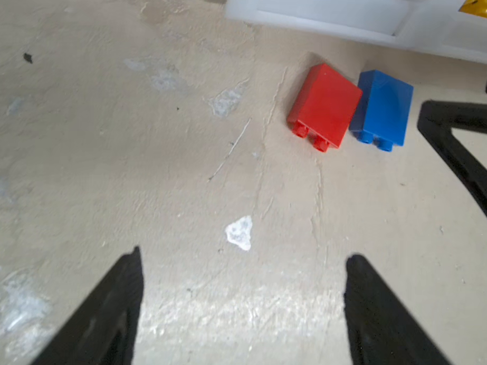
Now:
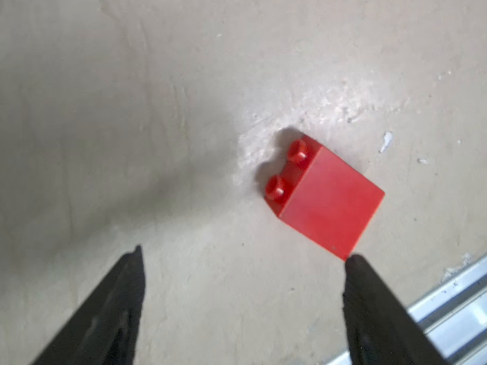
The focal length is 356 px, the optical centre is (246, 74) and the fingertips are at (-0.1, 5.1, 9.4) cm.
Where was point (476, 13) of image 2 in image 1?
out of view
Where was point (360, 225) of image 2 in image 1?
out of view
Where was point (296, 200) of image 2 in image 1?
out of view
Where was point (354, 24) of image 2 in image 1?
[435, 297]
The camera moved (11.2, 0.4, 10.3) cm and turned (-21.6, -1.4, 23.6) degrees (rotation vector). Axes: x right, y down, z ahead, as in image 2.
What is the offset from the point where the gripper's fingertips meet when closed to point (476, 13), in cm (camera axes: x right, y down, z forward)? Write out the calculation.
Match in image 1: out of view, so can't triangulate
Depth by eye ≈ 17.2 cm
Right of the camera ≈ 11.2 cm
Down from the camera ≈ -2.7 cm
Offset = (right, down, depth) - fingertips = (11.2, -2.7, 17.2) - (-0.1, 5.1, 9.4) = (11.3, -7.8, 7.8) cm
Between the fingers? no
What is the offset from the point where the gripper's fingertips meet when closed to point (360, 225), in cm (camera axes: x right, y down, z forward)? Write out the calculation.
Match in image 1: out of view, so can't triangulate
Depth by eye ≈ 14.6 cm
Right of the camera ≈ 4.7 cm
Down from the camera ≈ 5.8 cm
Offset = (right, down, depth) - fingertips = (4.7, 5.8, 14.6) - (-0.1, 5.1, 9.4) = (4.8, 0.7, 5.2) cm
Between the fingers? no
